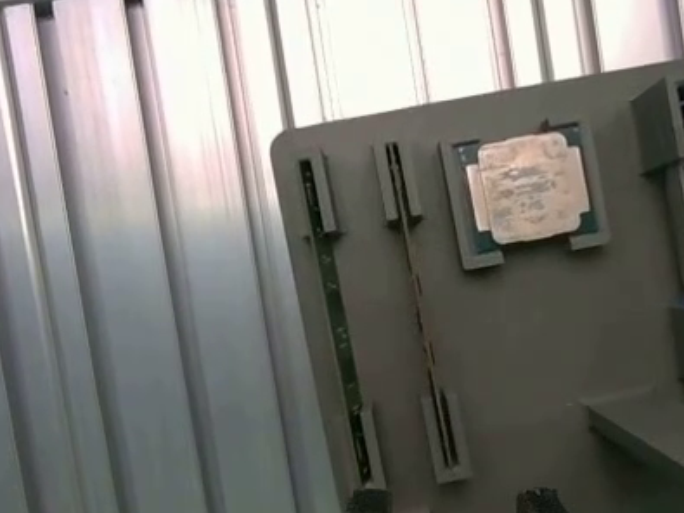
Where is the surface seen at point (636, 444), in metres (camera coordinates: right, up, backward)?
(0.107, -0.068, -0.233)

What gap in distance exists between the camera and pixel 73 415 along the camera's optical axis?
1.040 ft

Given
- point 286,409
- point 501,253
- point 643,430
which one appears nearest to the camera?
point 643,430

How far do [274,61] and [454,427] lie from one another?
179 millimetres

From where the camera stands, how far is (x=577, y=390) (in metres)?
0.290

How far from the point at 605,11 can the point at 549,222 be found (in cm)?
10.5

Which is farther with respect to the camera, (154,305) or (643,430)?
(154,305)

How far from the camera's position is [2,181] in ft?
1.063

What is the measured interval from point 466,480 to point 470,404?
3.4 centimetres

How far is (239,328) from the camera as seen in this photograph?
0.312m

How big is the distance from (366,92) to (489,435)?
162 mm

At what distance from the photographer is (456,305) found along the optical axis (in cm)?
29.5

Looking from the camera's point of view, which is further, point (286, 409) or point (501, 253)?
point (286, 409)

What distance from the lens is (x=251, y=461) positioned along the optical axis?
0.309 metres

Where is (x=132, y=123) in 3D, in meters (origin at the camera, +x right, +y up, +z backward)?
(-0.092, 0.058, -0.320)

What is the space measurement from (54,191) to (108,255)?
0.037 m

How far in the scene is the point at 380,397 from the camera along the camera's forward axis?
0.296 m

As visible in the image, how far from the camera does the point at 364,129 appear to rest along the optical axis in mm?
304

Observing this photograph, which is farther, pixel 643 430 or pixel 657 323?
pixel 657 323

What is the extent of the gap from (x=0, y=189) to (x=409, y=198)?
185 mm

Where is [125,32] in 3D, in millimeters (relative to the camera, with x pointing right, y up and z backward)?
(-95, 99, -323)

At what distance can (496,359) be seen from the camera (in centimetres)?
29.3

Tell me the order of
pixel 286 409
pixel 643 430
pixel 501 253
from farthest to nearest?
pixel 286 409, pixel 501 253, pixel 643 430
